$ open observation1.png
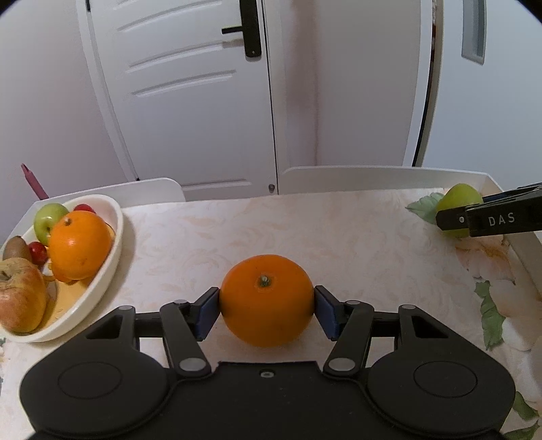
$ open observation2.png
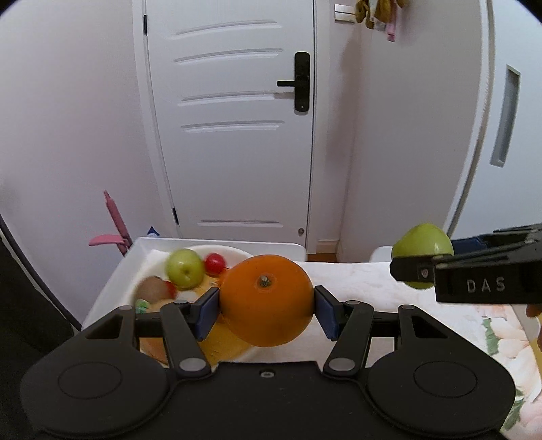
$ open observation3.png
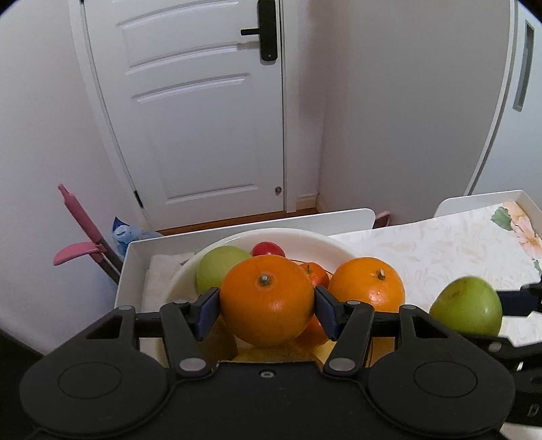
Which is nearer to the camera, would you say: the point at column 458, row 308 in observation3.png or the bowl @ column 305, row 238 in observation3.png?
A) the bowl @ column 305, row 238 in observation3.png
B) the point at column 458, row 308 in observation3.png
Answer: B
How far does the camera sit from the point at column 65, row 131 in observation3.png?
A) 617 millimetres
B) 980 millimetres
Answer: A
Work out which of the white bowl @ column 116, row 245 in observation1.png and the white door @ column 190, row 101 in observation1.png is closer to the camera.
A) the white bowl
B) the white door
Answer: A
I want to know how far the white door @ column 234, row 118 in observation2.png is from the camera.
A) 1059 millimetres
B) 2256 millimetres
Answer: A
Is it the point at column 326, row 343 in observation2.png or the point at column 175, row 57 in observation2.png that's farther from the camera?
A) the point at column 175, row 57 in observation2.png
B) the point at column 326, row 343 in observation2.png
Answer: A
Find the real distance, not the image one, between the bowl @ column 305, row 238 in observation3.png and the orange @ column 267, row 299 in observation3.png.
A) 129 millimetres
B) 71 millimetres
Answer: A
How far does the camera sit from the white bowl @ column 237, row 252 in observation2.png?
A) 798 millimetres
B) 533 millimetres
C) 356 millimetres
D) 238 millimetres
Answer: C
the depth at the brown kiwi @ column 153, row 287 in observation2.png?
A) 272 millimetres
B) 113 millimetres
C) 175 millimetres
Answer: A
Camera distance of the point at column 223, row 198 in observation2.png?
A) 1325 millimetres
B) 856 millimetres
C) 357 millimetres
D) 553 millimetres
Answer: A
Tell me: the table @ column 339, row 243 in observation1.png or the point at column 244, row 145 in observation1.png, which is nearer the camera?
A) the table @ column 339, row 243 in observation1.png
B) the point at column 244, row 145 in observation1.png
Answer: A
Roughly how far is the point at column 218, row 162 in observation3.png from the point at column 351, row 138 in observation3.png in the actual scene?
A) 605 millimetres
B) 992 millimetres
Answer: A
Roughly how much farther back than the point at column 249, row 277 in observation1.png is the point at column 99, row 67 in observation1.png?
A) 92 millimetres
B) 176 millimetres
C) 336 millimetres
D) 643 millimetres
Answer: D
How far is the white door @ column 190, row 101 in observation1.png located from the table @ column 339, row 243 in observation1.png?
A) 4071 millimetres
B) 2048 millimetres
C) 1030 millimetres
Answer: C
